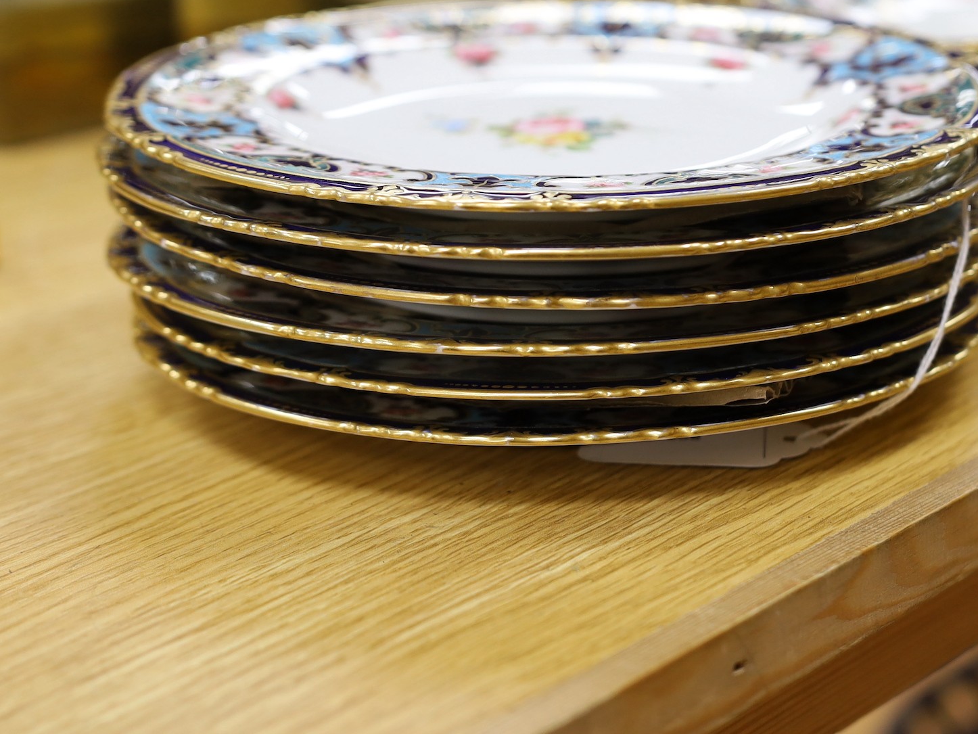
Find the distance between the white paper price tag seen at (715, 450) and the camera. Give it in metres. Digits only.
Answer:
0.630
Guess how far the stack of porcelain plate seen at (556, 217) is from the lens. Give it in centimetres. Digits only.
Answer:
59.2
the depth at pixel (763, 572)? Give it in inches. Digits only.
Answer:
22.7
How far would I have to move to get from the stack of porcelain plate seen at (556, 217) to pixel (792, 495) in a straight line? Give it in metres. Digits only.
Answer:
0.096
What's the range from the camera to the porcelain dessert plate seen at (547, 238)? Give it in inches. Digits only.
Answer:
23.1
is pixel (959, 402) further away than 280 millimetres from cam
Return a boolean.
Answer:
True
